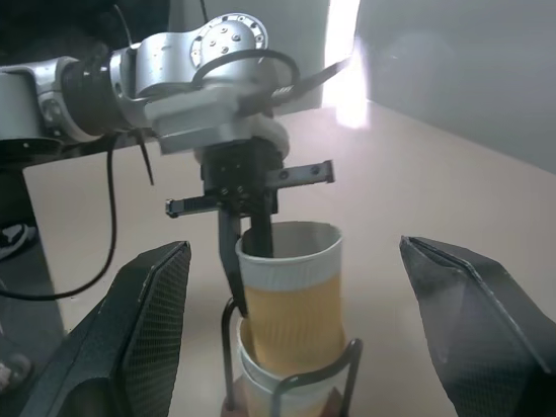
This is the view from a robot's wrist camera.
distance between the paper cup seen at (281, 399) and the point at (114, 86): 23.7cm.
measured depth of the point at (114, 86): 27.9cm.
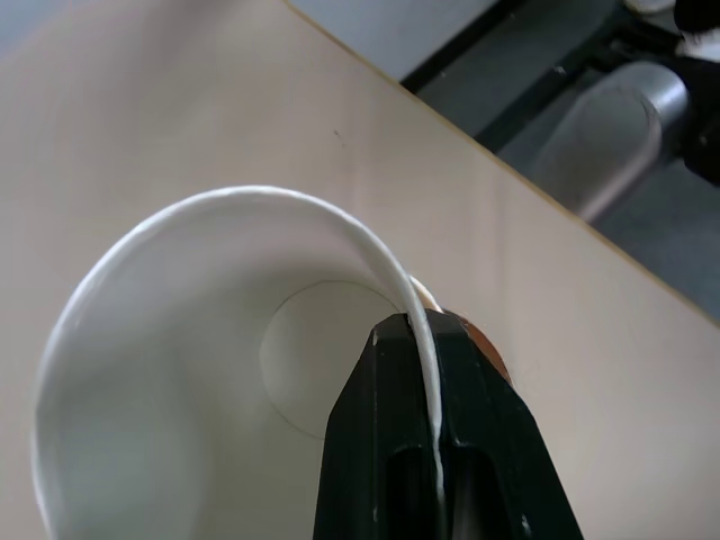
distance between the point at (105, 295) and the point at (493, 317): 18.9cm.
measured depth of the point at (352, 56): 32.1cm.
